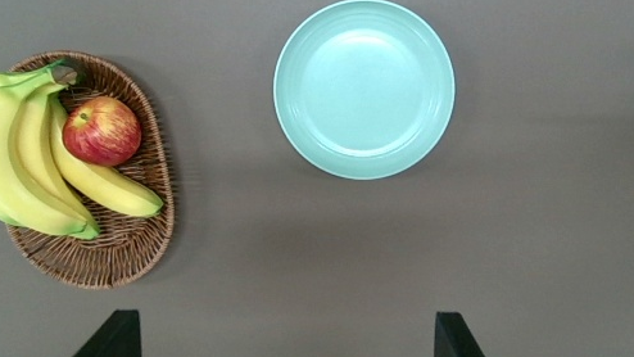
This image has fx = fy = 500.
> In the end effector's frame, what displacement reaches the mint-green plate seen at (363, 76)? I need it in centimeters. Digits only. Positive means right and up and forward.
(5.8, 9.2, 40.4)
